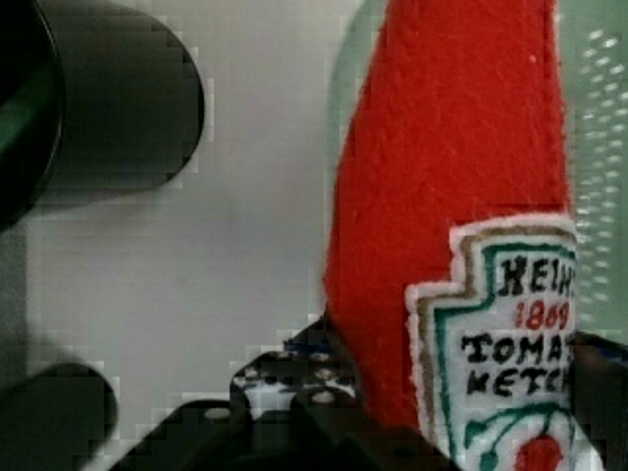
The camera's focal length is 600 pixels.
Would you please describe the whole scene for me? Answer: A red, fuzzy fabric ketchup bottle with a white label lies on the right, in front of a translucent pale green item, with dark gripper parts at the bottom of the view. The surface behind is a plain, light greyish white. On the left are dark, rounded objects, one of which looks cylindrical.
Depth reading at the Ketchup near [448, 197]? (in centimetres) A rough figure will do. Format: JSON Answer: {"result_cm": 14}
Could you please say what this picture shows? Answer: It shows a close-up view of a red fabric ketchup bottle with a hand-lettered label near a dark gripper, over a pale surface with dark rounded objects to the left.
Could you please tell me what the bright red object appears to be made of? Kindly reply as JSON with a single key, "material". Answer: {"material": "felt or a similar fuzzy fabric"}
